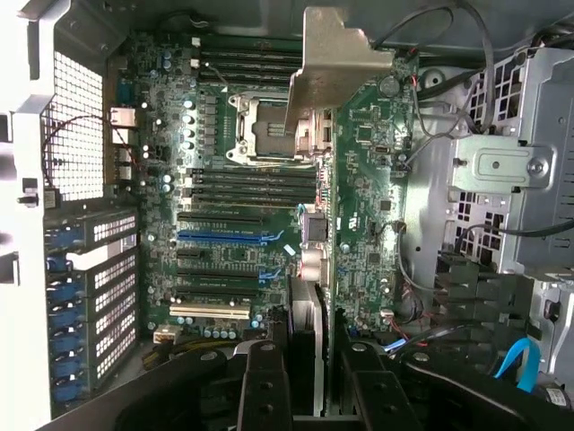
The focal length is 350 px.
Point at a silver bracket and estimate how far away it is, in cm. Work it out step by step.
Location: (489, 163)
Edges: (453, 162), (551, 167)
Apparent span = √((551 - 453)² + (167 - 162)²) = 98 px
Actual span ≈ 8.7 cm
Distance from the camera = focal length × actual span / apparent span = 350 × 8.7 / 98 = 31.1 cm
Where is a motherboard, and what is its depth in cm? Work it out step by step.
Location: (249, 206)
Edges: (130, 182), (403, 199)
Apparent span = √((403 - 130)² + (199 - 182)²) = 274 px
Actual span ≈ 29.1 cm
Distance from the camera = focal length × actual span / apparent span = 350 × 29.1 / 274 = 37.2 cm
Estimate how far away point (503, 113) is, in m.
0.321
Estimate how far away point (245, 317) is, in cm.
38.0
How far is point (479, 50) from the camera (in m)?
0.357
